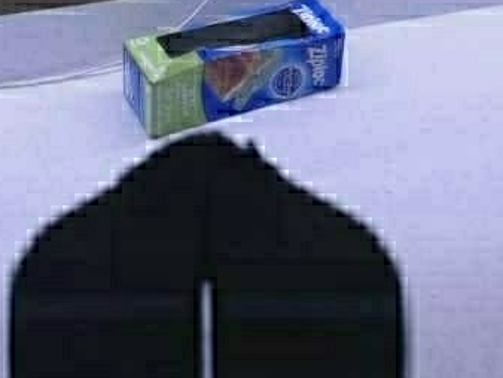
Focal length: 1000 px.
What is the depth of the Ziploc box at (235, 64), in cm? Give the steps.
Real span ≈ 7.3 cm
Opposite edges: (225, 21), (246, 111)
Span in the image = √((246 - 225)² + (111 - 21)²) = 92 px
Depth = focal length · real span / span in the image = 1000 · 7.3 / 92 = 79.3 cm
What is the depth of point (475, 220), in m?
0.74
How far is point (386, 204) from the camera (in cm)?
74.6
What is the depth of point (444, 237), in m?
0.72
